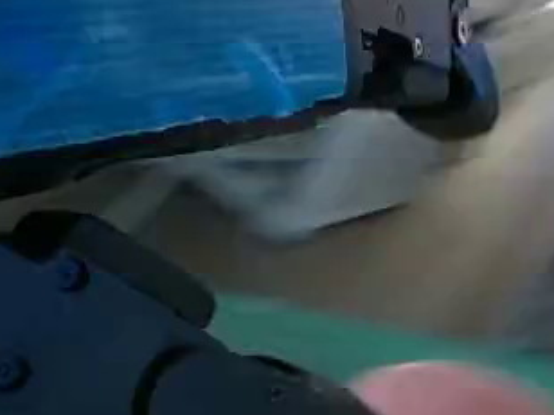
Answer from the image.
Is the surface at (319, 194) or is the surface at (254, 349) the farther one from the camera?
A) the surface at (254, 349) B) the surface at (319, 194)
Answer:
B
What depth would a depth sensor at the camera report for the surface at (490, 354)?
A) 326 mm B) 574 mm C) 1013 mm D) 1785 mm
Answer:
B
How much distance lies between the surface at (254, 349) and the surface at (319, 194), point to point?
A) 550 mm B) 261 mm C) 2452 mm D) 1161 mm
Answer:
D
Give me the range from the camera to the surface at (346, 236).
A) 3776 mm B) 1773 mm
Answer:
B
